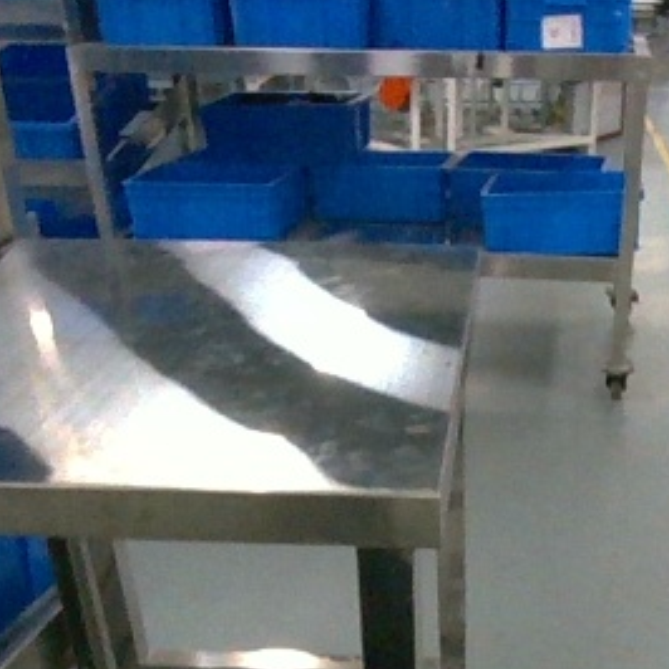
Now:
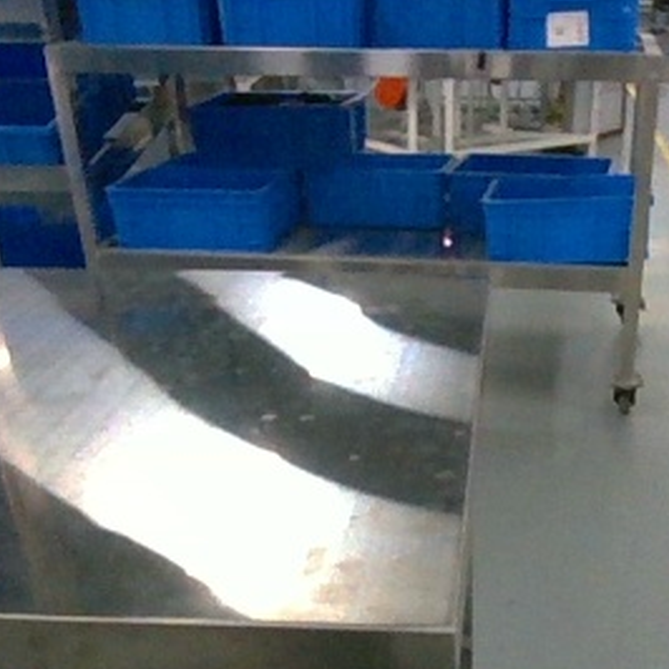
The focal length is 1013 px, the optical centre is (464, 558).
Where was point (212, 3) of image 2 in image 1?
[225, 6]
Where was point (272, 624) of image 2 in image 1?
[296, 494]
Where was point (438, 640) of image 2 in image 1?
[430, 503]
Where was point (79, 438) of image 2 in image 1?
[128, 369]
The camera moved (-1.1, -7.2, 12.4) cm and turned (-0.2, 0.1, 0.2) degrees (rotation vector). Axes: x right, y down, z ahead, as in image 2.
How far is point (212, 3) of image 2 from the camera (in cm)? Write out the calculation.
Same point in image 1: (225, 6)
Lens distortion: small
With the camera's turn undone = (225, 6) rotated by (0.2, -0.1, -0.2) degrees = (221, 2)
Disparity in x = 221 − 212 = 9 px, too small to triangulate
Depth by eye ≈ 242.8 cm
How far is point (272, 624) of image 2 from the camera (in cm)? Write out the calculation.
Same point in image 1: (296, 494)
Lens distortion: small
With the camera's turn undone = (296, 494) rotated by (0.2, -0.1, -0.2) degrees = (294, 491)
Disparity in y = 491 − 624 = -133 px
Pixels from centre = 491 − 558 = -67 px
Depth = (focal length × move down − pixels from centre × move ahead) / disparity = (1013 × (-7.2) − (-67) × 12.4) / (-133) = (-7293.6 − (-830.8)) / (-133) = -6462.8 / (-133) = 48.6 cm
